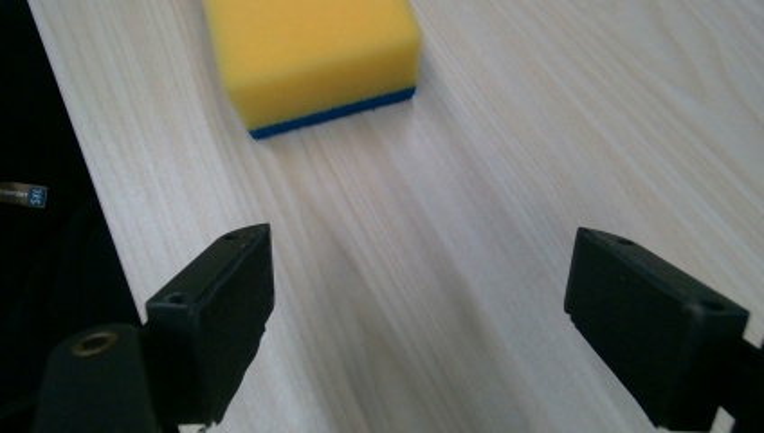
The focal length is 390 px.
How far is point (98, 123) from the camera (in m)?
0.159
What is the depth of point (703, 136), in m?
0.160
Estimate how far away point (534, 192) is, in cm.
15.3
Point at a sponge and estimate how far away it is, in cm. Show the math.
Pixel: (310, 55)
Opposite edges: (218, 69), (417, 69)
Size in the image = 417 − 218 = 199 px
Physical size ≈ 6.9 cm
Depth = focal length × physical size ÷ size in the image = 390 × 6.9 ÷ 199 = 13.5 cm
